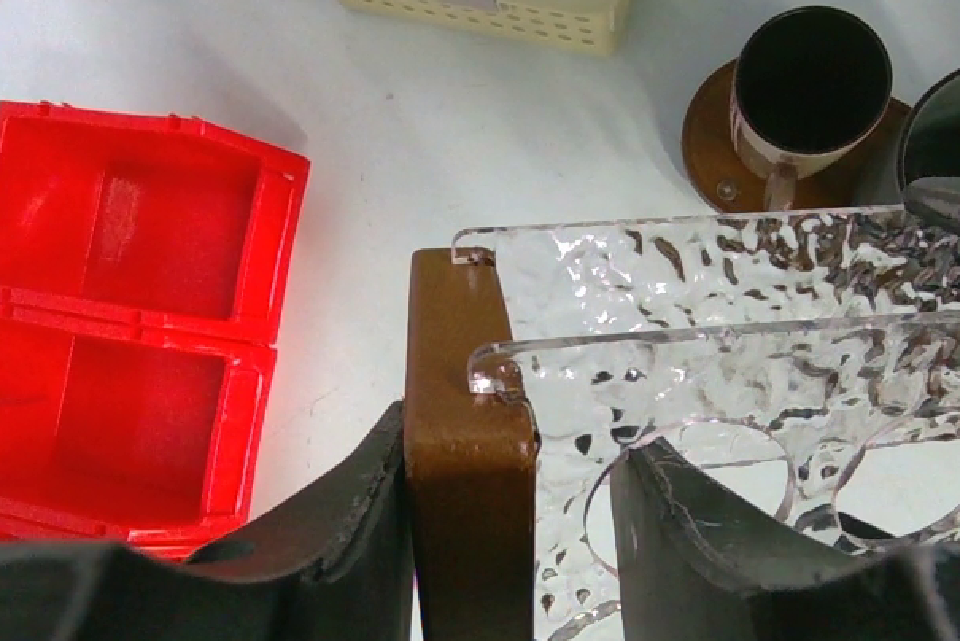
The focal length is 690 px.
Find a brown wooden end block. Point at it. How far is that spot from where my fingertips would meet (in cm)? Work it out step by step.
Where the fingertips would meet: at (530, 423), depth ≈ 14.9 cm
Brown wooden end block: at (469, 433), depth ≈ 10.0 cm
Ahead = object depth - fingertip depth = 10.0 - 14.9 = -4.9 cm
Right of the fingertips ≈ -0.8 cm
Down from the fingertips ≈ -0.5 cm
Straight-line distance = √(ahead² + right² + down²) = √((-4.9)² + (-0.8)² + (-0.5)²) = 5.0 cm
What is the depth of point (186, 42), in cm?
48.5
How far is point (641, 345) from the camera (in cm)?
11.0
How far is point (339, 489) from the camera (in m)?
0.095
